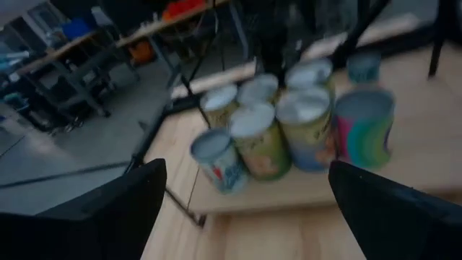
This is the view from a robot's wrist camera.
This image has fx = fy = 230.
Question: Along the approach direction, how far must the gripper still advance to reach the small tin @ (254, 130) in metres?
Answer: 0.179 meters

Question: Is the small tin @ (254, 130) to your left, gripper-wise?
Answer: nope

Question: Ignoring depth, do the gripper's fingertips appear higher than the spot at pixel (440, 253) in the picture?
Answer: yep

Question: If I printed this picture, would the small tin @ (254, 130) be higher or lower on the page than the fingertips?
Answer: higher

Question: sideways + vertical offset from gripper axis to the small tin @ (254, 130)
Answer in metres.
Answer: 0.017 meters right / 0.042 meters down

